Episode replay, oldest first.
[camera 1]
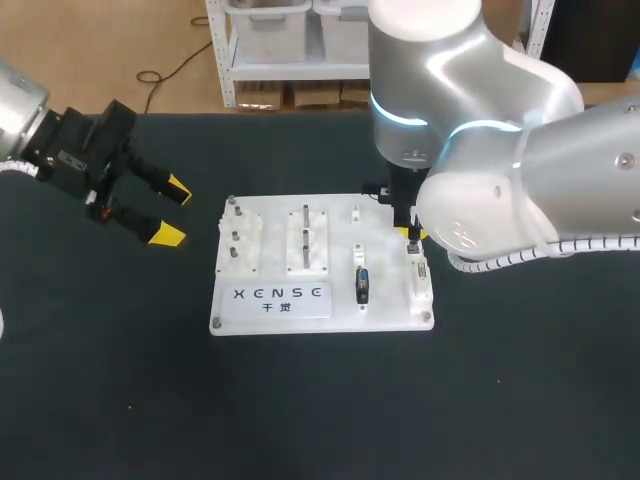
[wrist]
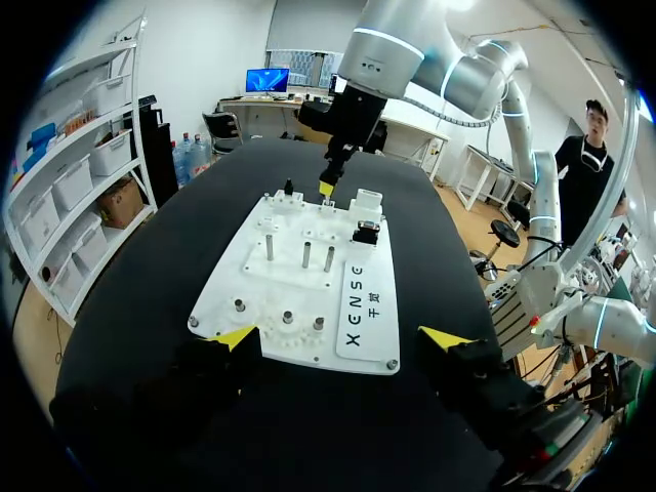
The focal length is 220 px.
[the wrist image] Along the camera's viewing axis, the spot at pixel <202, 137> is 174 centimetres out.
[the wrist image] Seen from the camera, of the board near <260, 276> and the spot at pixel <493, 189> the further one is the spot at pixel <493, 189>.
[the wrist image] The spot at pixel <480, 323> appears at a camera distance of 28 centimetres.
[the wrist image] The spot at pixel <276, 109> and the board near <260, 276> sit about 325 centimetres from each other.
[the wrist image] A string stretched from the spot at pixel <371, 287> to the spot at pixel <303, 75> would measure 375 centimetres.
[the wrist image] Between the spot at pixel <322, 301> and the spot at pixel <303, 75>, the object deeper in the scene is the spot at pixel <303, 75>.
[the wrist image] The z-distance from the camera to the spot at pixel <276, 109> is 260 centimetres.
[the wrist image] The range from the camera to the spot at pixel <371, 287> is 29 centimetres.
